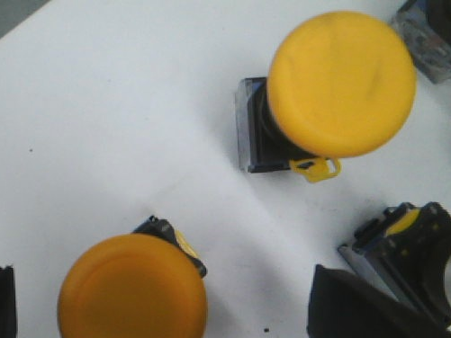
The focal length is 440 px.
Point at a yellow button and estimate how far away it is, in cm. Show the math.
Pixel: (341, 83)
Opposite edges: (267, 84), (415, 84)
Size in pixels = 415 - 267 = 148 px
Real size ≈ 3.8 cm
Depth = focal length * real size / size in pixels = 440 * 3.8 / 148 = 11.3 cm
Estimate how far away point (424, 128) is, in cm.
18.9
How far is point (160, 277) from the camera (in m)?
0.109
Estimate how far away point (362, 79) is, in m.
0.113
